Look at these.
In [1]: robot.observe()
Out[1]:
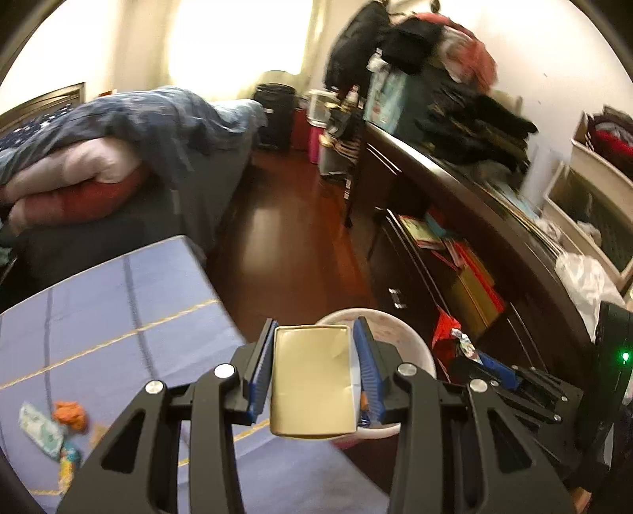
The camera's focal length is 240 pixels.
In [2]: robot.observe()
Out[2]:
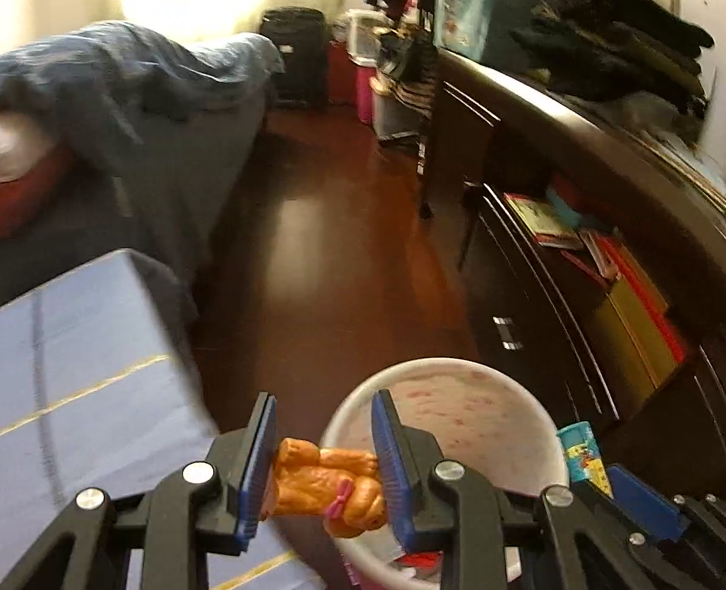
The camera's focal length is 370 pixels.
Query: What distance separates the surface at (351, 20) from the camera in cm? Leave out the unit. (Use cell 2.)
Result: 172.1
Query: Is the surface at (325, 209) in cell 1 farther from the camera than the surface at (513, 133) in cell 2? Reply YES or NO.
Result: YES
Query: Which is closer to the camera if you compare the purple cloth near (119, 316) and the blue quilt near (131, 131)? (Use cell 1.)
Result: purple cloth
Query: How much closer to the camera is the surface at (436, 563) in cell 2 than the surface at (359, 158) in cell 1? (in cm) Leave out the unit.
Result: 84.3
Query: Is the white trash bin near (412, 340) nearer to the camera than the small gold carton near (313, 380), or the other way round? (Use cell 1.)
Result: small gold carton
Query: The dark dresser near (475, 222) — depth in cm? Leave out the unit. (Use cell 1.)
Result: 44.9
